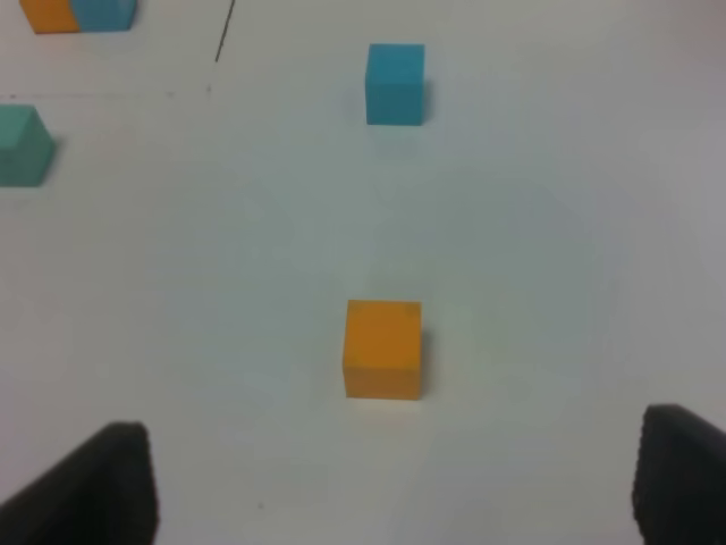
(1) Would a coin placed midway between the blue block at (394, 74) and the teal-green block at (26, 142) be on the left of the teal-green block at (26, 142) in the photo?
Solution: no
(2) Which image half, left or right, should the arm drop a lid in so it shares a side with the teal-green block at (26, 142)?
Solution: left
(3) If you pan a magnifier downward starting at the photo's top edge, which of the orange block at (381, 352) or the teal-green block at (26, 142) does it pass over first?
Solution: the teal-green block
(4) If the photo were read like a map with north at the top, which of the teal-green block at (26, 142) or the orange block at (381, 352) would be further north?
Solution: the teal-green block
